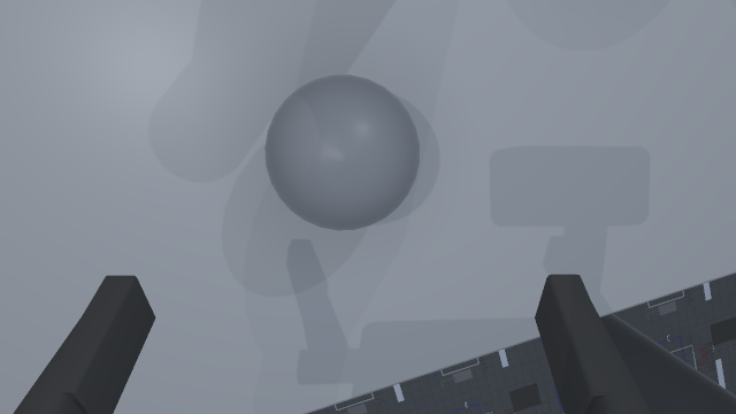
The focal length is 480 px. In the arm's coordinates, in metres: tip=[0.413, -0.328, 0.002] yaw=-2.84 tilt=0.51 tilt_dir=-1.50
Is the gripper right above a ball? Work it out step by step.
Ball: pixel (342, 152)
Going straight down, the gripper lands at: (331, 215)
Offset right in the image ≈ 0.002 m
Offset up in the image ≈ 0.031 m
Image right, in the arm's axes = (cos(yaw), sin(yaw)) = (cos(-2.84), sin(-2.84)) = (-0.955, -0.297)
Image up, in the arm's axes = (-sin(yaw), cos(yaw)) = (0.297, -0.955)
Move = offset right × image right + offset up × image up = 0.002 × (-0.955, -0.297) + 0.031 × (0.297, -0.955) = (0.007, -0.030) m
New position = tip + move = (0.413, -0.328) + (0.007, -0.030) = (0.420, -0.358) m
Distance to move = √(0.007² + (-0.030)²) = 0.031 m
Lined up (within 0.02 m)? 0.031 ≥ 0.02, so no
